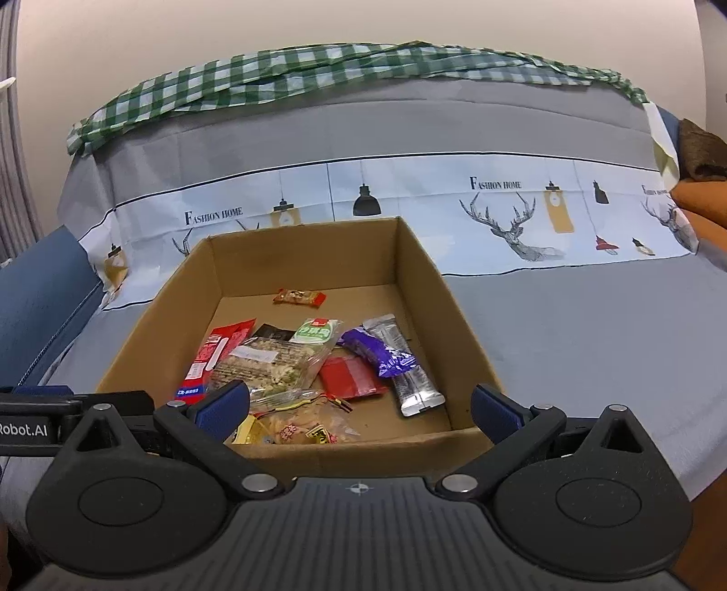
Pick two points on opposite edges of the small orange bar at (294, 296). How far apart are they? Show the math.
Actual size ≈ 7.2 cm
Endpoints: (275, 295), (325, 300)
Size in pixels = √((325 − 275)² + (300 − 295)²) = 50 px
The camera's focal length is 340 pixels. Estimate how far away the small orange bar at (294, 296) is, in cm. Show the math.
Distance = focal length × actual size / size in pixels = 340 × 7.2 / 50 = 49.0 cm
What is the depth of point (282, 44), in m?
0.65
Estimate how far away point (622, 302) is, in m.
0.47
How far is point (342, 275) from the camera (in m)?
0.49
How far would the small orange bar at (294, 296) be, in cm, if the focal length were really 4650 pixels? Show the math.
Distance = focal length × actual size / size in pixels = 4650 × 7.2 / 50 = 669.6 cm
